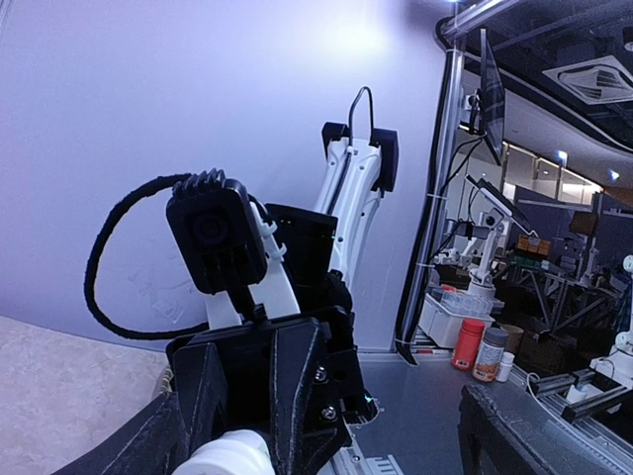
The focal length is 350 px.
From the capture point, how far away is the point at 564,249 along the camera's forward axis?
3.209 m

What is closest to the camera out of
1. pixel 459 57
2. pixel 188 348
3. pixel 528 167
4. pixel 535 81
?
pixel 188 348

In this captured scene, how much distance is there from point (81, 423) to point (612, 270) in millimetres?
3781

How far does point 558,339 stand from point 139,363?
3325 millimetres

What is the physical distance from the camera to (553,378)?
0.611 meters

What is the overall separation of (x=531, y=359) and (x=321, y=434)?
3344mm

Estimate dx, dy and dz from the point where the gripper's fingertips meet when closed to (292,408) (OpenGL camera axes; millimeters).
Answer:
(-10, -9, -18)

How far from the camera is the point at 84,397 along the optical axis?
1.218 feet

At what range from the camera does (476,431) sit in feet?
0.263

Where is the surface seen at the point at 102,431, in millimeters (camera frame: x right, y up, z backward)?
(-261, -235, -322)

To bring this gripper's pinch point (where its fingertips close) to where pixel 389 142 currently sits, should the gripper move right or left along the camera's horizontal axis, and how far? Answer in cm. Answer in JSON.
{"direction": "right", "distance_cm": 8.8}

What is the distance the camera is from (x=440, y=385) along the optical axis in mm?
606

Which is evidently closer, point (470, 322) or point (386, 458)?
point (386, 458)

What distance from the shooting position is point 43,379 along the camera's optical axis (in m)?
0.367

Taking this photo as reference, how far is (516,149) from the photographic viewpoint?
12.173 ft

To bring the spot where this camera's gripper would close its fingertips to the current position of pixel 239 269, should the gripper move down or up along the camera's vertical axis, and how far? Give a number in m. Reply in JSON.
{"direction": "up", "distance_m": 0.037}

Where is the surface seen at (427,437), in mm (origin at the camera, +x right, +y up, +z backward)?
(161, -293, -439)

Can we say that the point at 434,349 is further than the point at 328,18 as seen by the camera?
Yes

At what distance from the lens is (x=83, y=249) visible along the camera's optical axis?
575mm

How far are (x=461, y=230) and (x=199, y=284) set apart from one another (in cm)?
69.4

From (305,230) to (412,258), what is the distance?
1.713ft

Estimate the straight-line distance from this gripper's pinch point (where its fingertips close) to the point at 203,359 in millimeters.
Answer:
71

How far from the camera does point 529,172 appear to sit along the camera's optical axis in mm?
3814

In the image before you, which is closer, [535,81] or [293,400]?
[293,400]

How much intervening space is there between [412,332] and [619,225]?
3327 mm

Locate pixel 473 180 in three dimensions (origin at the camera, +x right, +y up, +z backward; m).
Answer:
(0.313, 0.115, -0.652)

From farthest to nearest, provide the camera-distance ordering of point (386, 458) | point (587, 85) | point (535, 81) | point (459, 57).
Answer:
point (535, 81) > point (587, 85) > point (459, 57) > point (386, 458)
